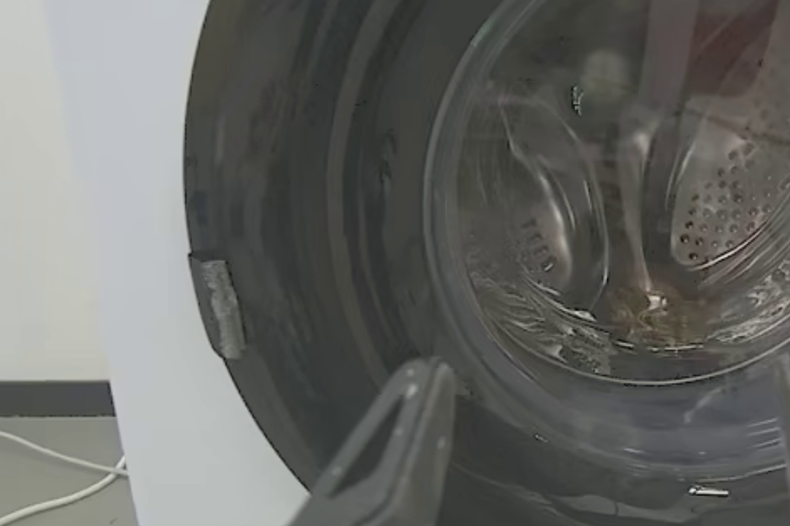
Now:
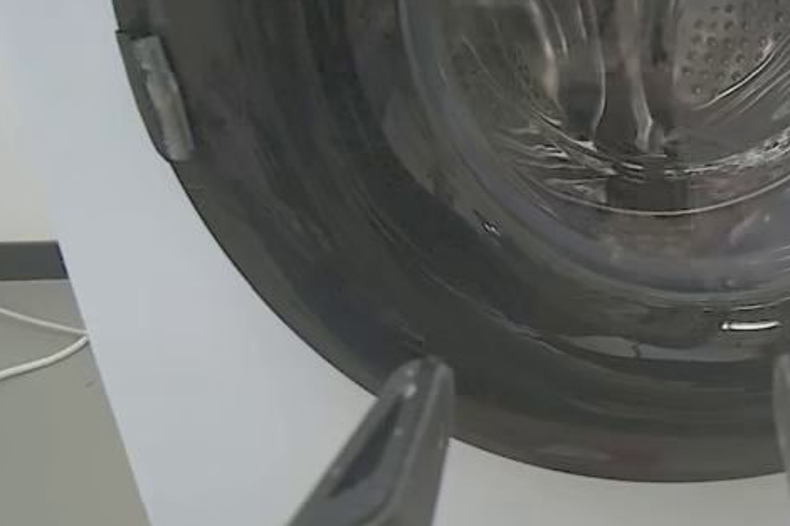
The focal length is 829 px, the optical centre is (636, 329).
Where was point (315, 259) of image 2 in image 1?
[340, 438]
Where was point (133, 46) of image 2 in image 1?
[201, 267]
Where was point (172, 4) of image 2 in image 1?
[235, 232]
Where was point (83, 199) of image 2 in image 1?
[142, 382]
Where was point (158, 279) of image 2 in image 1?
[200, 450]
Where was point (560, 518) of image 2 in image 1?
out of view
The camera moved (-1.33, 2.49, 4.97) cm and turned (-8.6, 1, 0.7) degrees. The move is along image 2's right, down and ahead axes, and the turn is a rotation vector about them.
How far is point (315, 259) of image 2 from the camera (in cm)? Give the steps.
Match in image 1: (340, 438)
Lens distortion: small
Without the rotation = (340, 438) rotated by (8.6, -1, -0.7) degrees = (327, 317)
Shift in y = 317 - 259 = 58 px
Pixels from centre = 317 - 329 = -12 px
Depth = (focal length × move down - pixels from centre × move ahead) / shift = (829 × 2.49 - (-12) × 4.97) / 58 = (2064.21 - (-59.64)) / 58 = 2123.85 / 58 = 36.6 cm
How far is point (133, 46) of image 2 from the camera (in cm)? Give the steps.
Match in image 1: (201, 267)
Lens distortion: too large to triangulate
Estimated depth ≈ 29.6 cm
